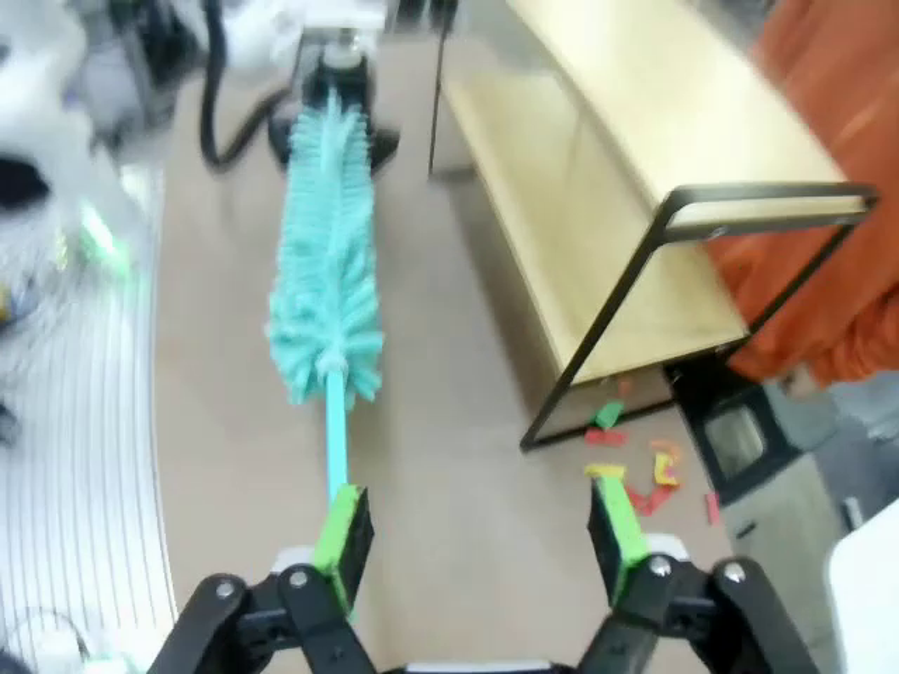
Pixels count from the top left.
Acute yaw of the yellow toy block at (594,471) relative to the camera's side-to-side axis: 1 degree
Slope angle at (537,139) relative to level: 1 degree
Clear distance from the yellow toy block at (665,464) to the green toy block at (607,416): 6.1 cm
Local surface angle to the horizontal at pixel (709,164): 1 degree
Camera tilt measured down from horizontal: 62 degrees
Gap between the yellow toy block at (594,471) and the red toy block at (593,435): 2.3 cm
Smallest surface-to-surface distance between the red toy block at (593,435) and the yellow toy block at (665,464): 3.8 cm
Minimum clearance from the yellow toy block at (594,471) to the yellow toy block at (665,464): 3.3 cm
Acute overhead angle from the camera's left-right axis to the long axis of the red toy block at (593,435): 5 degrees
